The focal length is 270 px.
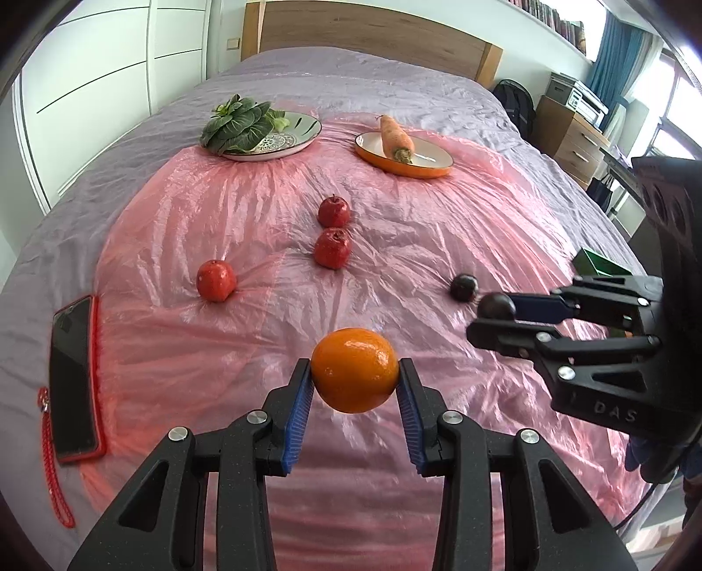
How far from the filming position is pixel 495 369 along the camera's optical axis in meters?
0.195

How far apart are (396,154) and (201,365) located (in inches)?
14.47

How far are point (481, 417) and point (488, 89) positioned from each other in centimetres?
190.2

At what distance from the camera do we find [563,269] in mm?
293

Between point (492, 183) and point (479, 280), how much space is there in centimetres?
26.7

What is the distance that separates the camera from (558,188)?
1.828 feet

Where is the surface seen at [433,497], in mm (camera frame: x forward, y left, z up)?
(131, -52, -129)

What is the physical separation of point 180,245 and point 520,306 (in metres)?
0.277

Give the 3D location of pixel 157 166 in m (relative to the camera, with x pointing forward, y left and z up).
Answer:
(0.295, 0.296, 0.197)

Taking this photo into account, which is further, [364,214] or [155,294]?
[364,214]

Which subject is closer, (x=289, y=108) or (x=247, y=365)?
(x=247, y=365)

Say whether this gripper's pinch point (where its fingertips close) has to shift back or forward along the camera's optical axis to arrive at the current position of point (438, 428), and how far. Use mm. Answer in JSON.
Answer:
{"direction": "back", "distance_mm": 57}

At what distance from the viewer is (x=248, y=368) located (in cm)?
16.9

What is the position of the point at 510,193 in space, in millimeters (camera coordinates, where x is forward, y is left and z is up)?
(391, -278, 181)

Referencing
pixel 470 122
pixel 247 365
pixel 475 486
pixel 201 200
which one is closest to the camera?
pixel 475 486

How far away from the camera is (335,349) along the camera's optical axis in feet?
0.342

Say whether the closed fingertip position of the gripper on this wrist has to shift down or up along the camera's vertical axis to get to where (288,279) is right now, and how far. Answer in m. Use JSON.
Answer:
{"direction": "up", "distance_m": 0.048}

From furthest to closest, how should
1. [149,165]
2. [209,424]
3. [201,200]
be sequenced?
[149,165] → [201,200] → [209,424]

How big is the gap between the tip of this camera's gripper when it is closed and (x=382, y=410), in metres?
0.059

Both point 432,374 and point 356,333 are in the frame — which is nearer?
point 356,333

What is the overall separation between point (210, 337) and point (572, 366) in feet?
0.706

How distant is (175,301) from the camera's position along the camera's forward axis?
183mm

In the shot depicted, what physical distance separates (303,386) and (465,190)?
0.374 metres

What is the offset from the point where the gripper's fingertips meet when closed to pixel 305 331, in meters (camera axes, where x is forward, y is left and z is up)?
(0.063, 0.034, 0.009)

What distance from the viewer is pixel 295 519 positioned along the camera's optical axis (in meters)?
0.115

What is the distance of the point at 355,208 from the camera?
11.25 inches

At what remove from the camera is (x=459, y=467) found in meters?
0.056
